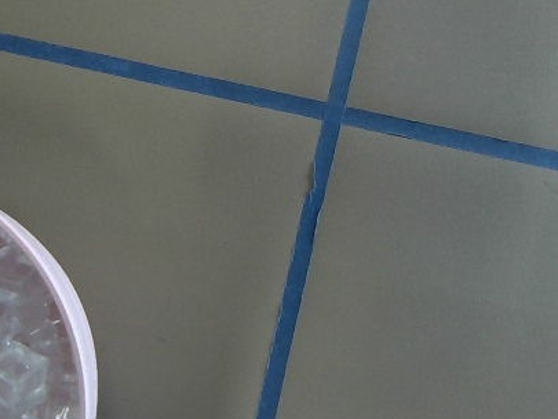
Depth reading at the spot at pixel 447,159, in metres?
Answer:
Approx. 0.343 metres.
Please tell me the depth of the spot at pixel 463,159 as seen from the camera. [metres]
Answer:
Approx. 0.342 metres.
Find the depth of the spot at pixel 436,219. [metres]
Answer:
Approx. 0.342 metres.
